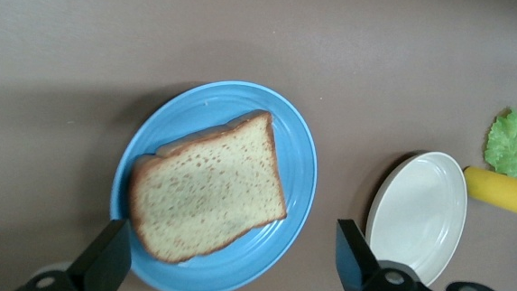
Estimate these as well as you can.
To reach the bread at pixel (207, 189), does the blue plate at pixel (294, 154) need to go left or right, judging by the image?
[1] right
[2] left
2
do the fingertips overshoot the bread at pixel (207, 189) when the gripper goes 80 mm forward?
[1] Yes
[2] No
2
